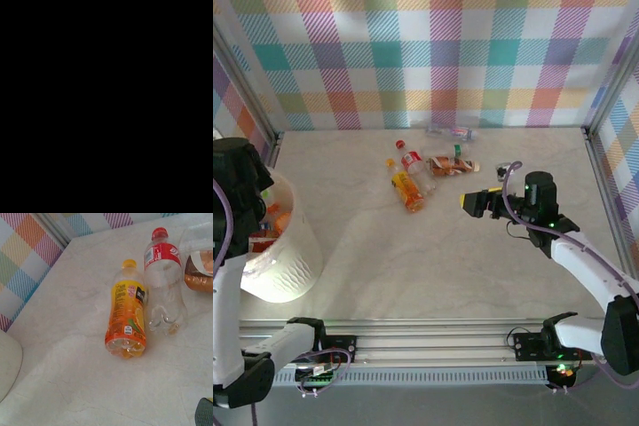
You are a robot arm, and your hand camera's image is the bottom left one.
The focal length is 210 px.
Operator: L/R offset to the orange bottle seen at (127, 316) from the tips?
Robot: My estimate is 6.0 centimeters right.
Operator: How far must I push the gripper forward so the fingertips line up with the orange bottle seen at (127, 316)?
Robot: About 24.0 centimeters, forward only.
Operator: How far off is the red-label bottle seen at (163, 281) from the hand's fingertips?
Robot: Roughly 29.1 centimeters.
